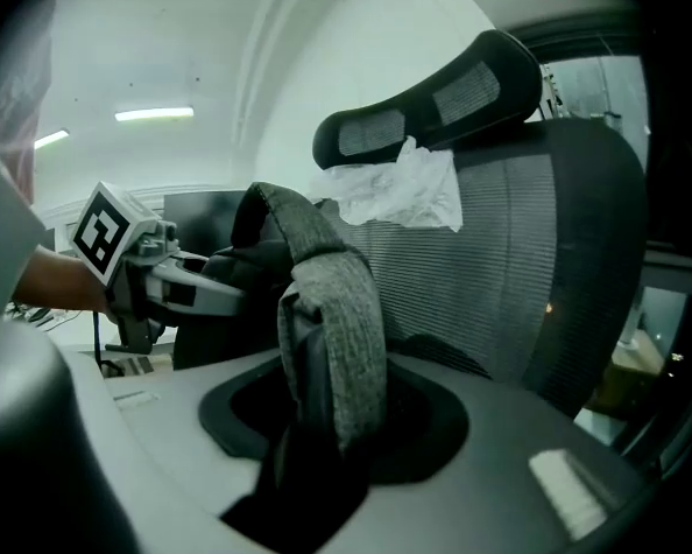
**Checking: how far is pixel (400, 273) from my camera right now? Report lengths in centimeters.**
21.1 centimeters

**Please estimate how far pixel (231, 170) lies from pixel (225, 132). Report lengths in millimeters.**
702 millimeters

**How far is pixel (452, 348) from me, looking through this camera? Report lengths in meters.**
0.164 meters

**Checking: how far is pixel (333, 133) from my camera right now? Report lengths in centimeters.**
27.0 centimeters

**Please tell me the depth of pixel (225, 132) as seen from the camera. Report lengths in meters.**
2.064 meters

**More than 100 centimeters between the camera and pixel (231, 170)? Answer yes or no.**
yes

